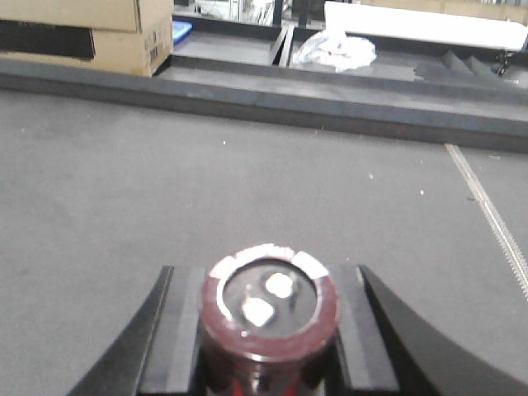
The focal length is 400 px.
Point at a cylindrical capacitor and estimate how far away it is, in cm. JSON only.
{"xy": [268, 301], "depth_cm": 8.6}
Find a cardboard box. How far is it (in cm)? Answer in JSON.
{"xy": [82, 37], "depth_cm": 88.9}
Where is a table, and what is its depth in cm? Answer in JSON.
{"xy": [124, 189], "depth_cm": 69.1}
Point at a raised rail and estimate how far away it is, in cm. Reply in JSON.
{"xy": [330, 102], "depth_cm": 88.3}
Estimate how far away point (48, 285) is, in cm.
51.5
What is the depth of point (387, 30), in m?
1.916
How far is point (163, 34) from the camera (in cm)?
106.3
